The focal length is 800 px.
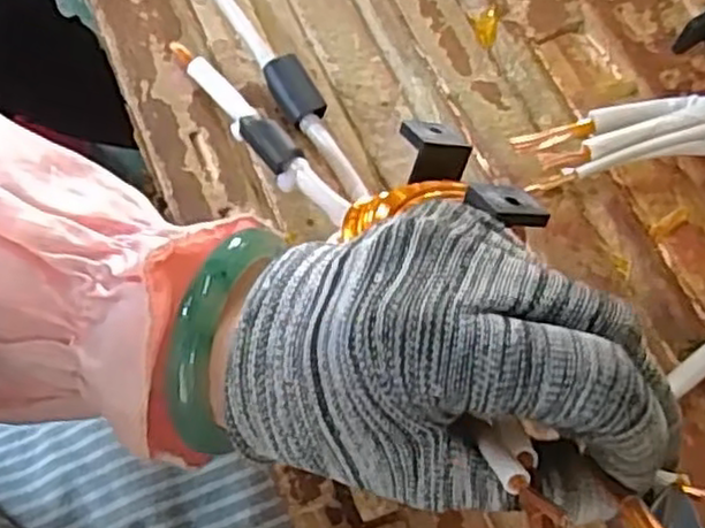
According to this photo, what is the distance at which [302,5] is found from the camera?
0.387 m

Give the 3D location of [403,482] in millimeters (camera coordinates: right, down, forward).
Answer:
(13, 54, 193)

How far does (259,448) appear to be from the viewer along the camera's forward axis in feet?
0.681

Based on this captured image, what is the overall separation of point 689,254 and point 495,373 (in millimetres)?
197

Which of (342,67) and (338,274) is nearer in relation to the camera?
(338,274)

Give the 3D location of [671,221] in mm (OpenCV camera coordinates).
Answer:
(131, -17, 330)

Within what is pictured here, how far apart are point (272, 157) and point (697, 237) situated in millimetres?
177

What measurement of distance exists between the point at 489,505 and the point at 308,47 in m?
0.248

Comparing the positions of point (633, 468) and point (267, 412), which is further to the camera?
point (267, 412)

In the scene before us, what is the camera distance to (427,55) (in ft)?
1.224

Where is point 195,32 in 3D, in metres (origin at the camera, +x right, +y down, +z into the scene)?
(-0.074, -0.108, 0.380)

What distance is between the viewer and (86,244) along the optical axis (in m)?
0.237

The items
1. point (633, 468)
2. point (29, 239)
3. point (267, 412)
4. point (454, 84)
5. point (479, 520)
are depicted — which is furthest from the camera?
point (454, 84)

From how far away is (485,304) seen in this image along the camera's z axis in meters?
0.171

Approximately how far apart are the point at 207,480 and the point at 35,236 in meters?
0.190

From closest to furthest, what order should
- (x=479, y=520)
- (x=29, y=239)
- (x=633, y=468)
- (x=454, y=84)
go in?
(x=633, y=468) < (x=29, y=239) < (x=479, y=520) < (x=454, y=84)

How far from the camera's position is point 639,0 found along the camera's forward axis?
1.271 feet

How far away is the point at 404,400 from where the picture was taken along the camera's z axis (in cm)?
17.1

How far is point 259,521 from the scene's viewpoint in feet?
1.246

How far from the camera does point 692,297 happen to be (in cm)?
32.0

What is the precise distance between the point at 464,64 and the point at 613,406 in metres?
0.241

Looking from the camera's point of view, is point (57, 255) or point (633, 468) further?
point (57, 255)
